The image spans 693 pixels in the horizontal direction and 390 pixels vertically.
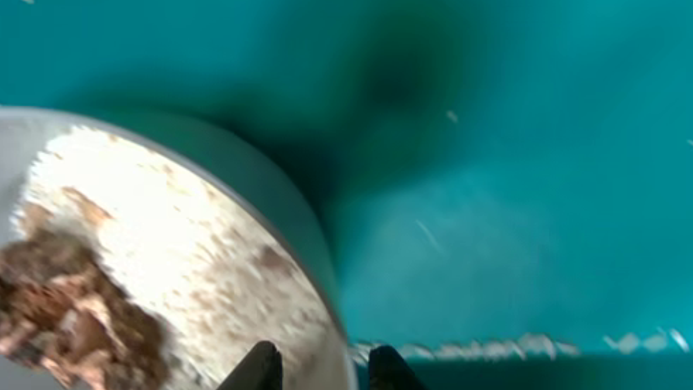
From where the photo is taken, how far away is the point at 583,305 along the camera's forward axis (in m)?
0.135

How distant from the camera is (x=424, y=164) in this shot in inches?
4.88

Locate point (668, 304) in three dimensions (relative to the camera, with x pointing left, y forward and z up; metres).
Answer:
(-0.091, 0.132, -0.031)

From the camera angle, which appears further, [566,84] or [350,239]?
[350,239]

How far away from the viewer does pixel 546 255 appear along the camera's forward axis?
0.130 metres

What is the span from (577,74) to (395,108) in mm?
43

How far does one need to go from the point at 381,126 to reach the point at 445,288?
5.3 cm

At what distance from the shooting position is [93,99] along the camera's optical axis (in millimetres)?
126

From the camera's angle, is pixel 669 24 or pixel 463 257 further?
pixel 463 257

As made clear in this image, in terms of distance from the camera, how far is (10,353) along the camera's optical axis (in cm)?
11.7

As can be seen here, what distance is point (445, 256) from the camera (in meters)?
0.134

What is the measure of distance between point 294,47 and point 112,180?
0.058m

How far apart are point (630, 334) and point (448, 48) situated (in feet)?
0.328

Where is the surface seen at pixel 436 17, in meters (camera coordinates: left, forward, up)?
(-0.021, 0.109, 0.042)

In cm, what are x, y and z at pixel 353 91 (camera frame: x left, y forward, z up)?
(-0.2, 11.8, 2.6)

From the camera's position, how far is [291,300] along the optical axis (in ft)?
0.404

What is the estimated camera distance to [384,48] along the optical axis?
0.113m

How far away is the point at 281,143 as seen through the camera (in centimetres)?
12.6

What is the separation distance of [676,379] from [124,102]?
17.9 centimetres

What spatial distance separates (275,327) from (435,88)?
0.077m
